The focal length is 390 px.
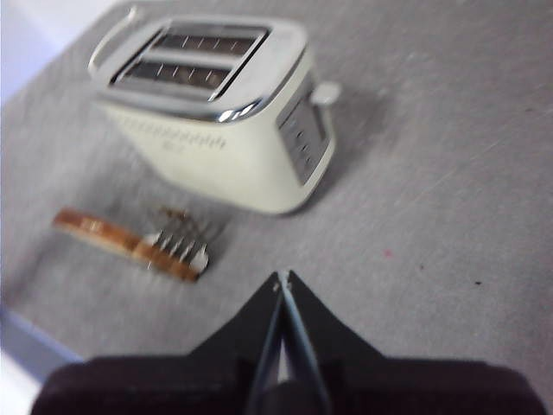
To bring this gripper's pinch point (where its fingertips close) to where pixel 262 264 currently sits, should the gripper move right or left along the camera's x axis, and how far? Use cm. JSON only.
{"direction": "left", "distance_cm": 2.6}

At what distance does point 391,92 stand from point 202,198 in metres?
0.309

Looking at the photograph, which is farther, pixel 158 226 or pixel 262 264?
pixel 158 226

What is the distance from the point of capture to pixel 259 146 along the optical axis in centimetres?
37.6

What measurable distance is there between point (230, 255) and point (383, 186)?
0.672 feet

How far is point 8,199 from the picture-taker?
0.670 meters

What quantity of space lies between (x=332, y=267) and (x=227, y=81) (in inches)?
8.78

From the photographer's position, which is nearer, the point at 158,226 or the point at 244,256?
the point at 244,256

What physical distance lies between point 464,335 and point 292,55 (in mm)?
304

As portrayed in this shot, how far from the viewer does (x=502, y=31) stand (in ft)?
1.854

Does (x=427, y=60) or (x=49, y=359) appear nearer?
(x=49, y=359)

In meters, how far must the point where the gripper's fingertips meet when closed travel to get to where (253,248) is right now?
0.354

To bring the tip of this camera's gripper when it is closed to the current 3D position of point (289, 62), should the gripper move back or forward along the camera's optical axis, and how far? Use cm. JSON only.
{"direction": "forward", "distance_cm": 24.2}

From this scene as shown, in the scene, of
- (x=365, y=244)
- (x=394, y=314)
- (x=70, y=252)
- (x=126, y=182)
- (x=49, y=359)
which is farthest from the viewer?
(x=126, y=182)

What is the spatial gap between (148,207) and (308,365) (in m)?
0.521

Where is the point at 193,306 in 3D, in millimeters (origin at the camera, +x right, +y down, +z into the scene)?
(-104, 117, 453)

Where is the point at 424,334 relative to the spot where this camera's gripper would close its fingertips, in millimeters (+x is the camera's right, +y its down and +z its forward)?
(131, 90, 244)

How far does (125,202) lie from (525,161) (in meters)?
0.530

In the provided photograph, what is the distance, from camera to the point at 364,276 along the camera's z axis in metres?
0.415

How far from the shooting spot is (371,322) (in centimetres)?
38.7

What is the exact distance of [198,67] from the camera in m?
0.400

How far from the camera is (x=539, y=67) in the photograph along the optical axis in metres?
0.509

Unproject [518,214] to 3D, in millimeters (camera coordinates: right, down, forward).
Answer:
(244, 9, 406)

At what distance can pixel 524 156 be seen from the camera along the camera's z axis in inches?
17.39

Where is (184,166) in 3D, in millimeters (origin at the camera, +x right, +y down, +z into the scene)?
(-120, -48, 473)

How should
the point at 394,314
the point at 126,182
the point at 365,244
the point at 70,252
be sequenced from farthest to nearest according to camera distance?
the point at 126,182, the point at 70,252, the point at 365,244, the point at 394,314

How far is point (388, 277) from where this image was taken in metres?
0.407
